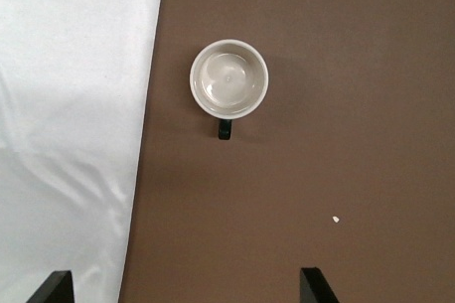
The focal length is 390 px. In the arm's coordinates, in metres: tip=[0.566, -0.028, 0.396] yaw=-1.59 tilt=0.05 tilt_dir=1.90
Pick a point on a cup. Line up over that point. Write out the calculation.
Cup: pixel (228, 71)
Spot straight below the gripper: (216, 138)
Gap right in the picture ≈ 0.019 m
Gap up in the picture ≈ 0.097 m
Picture right, in the arm's axes = (cos(yaw), sin(yaw)) = (cos(-1.59), sin(-1.59)) = (-0.019, -1.000)
Picture up, in the arm's axes = (-sin(yaw), cos(yaw)) = (1.000, -0.019)
Move = gap right * picture right + gap up * picture up = 0.019 * (-0.019, -1.000) + 0.097 * (1.000, -0.019) = (0.097, -0.021) m
Goal = tip + move = (0.566, -0.028) + (0.097, -0.021) = (0.663, -0.049) m
Length of the move = sqrt(0.097^2 + (-0.021)^2) = 0.099 m
Lined up before the move (within 0.02 m)? 0.099 >= 0.02, so no
